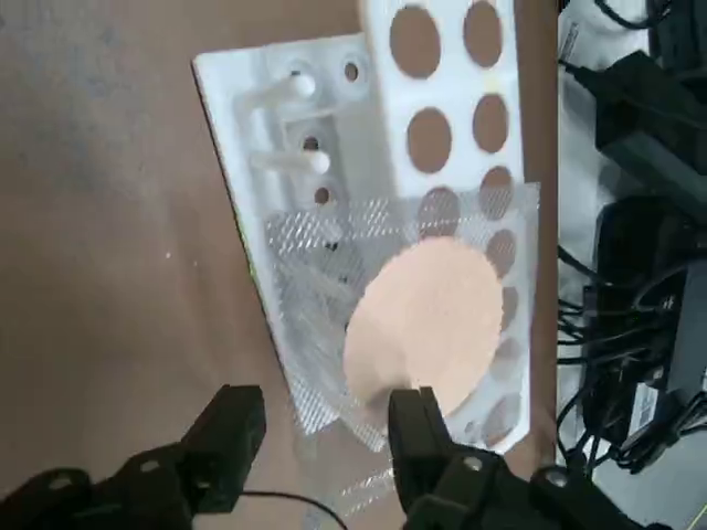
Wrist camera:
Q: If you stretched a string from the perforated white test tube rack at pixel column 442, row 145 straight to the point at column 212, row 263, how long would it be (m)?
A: About 0.130 m
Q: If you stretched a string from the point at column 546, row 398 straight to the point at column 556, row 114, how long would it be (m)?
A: About 0.271 m
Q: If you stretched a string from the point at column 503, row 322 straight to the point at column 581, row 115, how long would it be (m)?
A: About 0.264 m
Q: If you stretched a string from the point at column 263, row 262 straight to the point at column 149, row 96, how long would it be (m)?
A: About 0.094 m
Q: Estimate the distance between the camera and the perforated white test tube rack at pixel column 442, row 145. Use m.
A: About 0.157 m
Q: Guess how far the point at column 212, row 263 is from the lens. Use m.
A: About 0.219 m
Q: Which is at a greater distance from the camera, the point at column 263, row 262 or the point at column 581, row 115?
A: The point at column 581, row 115
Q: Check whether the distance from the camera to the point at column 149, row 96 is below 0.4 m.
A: Yes
